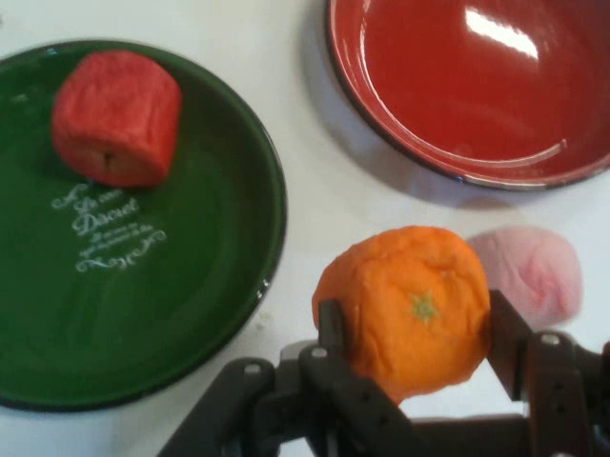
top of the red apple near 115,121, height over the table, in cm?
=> ~6.4 cm
